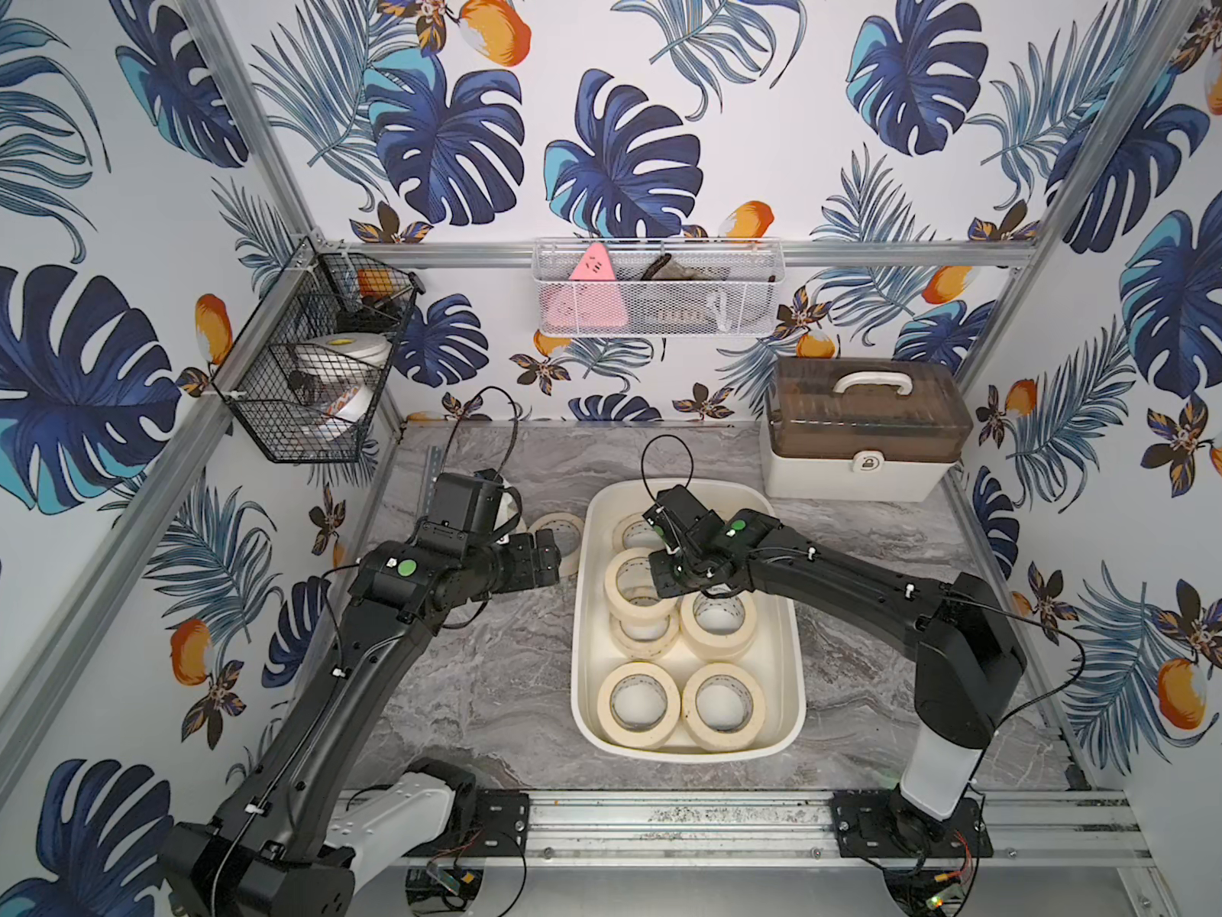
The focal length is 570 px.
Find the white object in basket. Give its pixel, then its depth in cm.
(332, 371), 82.2 cm
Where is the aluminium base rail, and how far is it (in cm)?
(612, 826), 76.8 cm
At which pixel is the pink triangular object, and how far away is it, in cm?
(592, 299), 88.6 cm
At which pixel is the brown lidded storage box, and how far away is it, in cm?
(866, 429), 93.7 cm
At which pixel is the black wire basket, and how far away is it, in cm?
(305, 374), 82.2 cm
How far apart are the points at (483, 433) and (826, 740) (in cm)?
86.4
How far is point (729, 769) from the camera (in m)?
0.811
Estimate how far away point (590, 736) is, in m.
0.751
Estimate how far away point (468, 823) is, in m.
0.690
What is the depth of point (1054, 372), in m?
0.929
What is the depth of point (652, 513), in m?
0.688
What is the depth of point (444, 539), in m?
0.545
